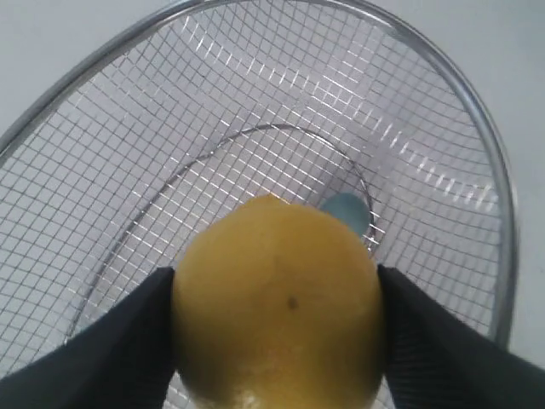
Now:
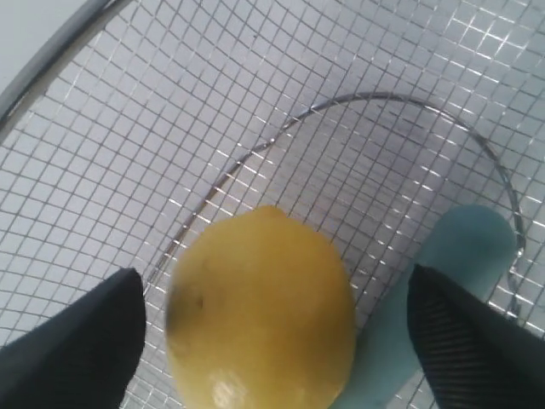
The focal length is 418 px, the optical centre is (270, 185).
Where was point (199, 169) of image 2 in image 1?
[156, 170]
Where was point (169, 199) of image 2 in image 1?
[132, 191]
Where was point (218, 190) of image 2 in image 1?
[169, 186]
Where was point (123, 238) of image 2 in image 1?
[95, 217]
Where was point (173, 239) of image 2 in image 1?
[133, 221]
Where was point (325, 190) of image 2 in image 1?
[247, 189]
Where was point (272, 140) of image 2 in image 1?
[211, 152]
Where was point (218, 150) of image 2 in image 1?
[171, 157]
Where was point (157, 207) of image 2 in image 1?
[123, 196]
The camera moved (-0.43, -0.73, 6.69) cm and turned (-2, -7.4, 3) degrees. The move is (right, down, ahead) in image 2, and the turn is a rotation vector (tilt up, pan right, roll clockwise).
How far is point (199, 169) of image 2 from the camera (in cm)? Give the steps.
In image 1: (156, 170)
Lens distortion: small
With the camera's turn undone = (156, 170) rotated by (2, 7.4, -3) degrees = (211, 160)
Disparity in x = 211 - 199 = 12 px
Pixels from centre = 211 - 270 = -59 px
Depth = (focal length * move right - pixels from centre * move ahead) / disparity = (418 * (-0.43) - (-59) * 6.69) / 12 = (-179.74 - (-394.71)) / 12 = 214.97 / 12 = 17.9 cm
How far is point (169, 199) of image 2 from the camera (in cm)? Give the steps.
In image 1: (132, 191)
Lens distortion: small
With the camera's turn undone = (132, 191) rotated by (2, 7.4, -3) degrees = (190, 182)
Disparity in x = 190 - 169 = 21 px
Pixels from centre = 190 - 270 = -80 px
Depth = (focal length * move right - pixels from centre * move ahead) / disparity = (418 * (-0.43) - (-80) * 6.69) / 21 = (-179.74 - (-535.2)) / 21 = 355.46 / 21 = 16.9 cm
